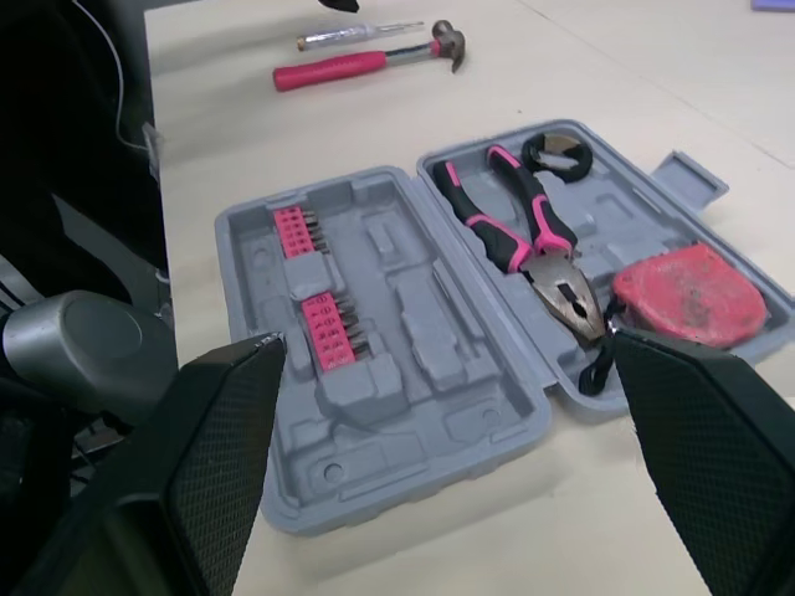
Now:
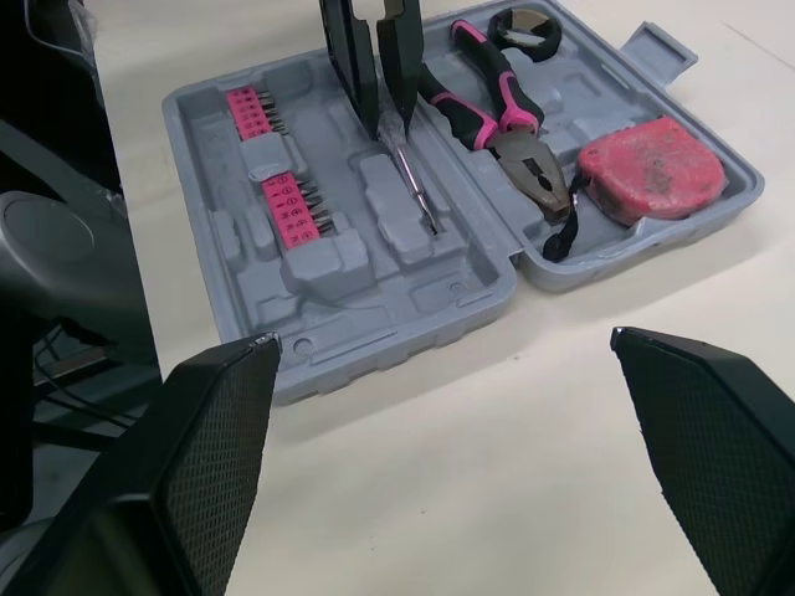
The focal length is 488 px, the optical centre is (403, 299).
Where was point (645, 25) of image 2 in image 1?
[674, 154]
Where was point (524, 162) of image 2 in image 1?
[558, 287]
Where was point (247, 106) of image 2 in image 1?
[293, 224]
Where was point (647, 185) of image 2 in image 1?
[685, 316]
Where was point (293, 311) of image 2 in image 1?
[326, 434]
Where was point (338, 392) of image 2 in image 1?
[367, 527]
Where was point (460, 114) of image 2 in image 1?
[494, 237]
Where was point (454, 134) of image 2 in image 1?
[488, 257]
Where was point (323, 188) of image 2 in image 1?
[360, 307]
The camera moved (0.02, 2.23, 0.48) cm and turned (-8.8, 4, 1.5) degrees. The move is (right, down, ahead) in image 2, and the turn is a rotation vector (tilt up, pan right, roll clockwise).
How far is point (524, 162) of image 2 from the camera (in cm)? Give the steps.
In image 1: (558, 287)
Lens distortion: small
Corrected for the turn = (558, 287) rotated by (8.8, -4, -1.5) degrees = (522, 208)
Disparity in y = 208 - 162 = 46 px
Pixels from centre = 208 - 299 = -91 px
Depth = (focal length * move down - pixels from centre * move ahead) / disparity = (488 * 2.23 - (-91) * 0.48) / 46 = (1088.24 - (-43.68)) / 46 = 1131.92 / 46 = 24.6 cm
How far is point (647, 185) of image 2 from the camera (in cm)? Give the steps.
In image 1: (685, 316)
Lens distortion: small
Corrected for the turn = (685, 316) rotated by (8.8, -4, -1.5) degrees = (642, 235)
Disparity in y = 235 - 185 = 50 px
Pixels from centre = 235 - 299 = -64 px
Depth = (focal length * move down - pixels from centre * move ahead) / disparity = (488 * 2.23 - (-64) * 0.48) / 50 = (1088.24 - (-30.72)) / 50 = 1118.96 / 50 = 22.4 cm
